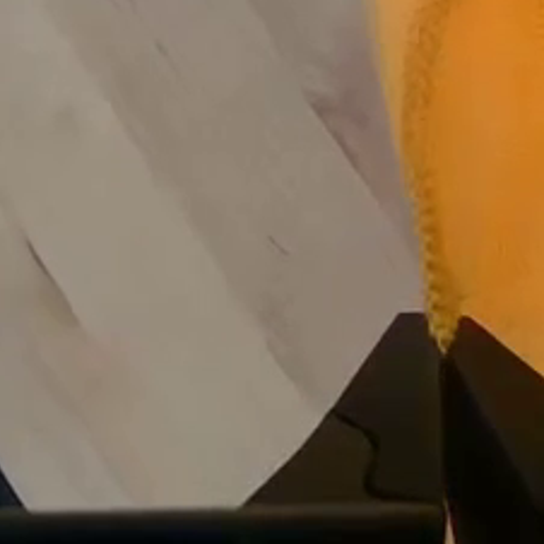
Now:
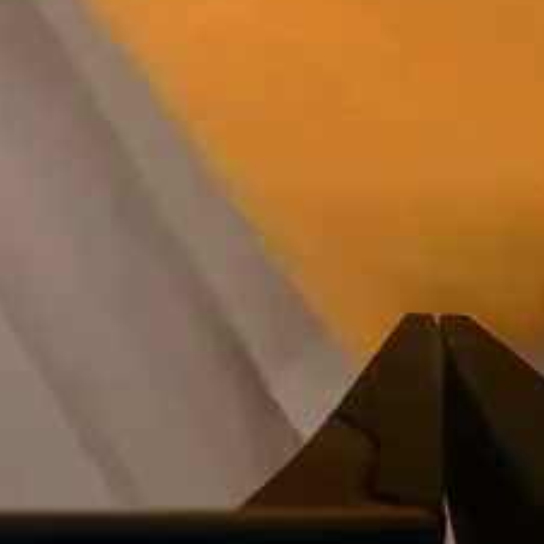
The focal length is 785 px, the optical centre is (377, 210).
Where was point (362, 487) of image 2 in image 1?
on the gripper
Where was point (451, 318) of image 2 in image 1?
on the gripper
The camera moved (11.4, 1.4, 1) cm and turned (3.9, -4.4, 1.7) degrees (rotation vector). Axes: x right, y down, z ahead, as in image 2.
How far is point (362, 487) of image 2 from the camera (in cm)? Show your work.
In image 1: it moves with the camera, so can't triangulate
Depth by eye ≈ 6.1 cm
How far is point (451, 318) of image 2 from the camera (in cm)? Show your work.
In image 1: it moves with the camera, so can't triangulate
Depth by eye ≈ 10.5 cm
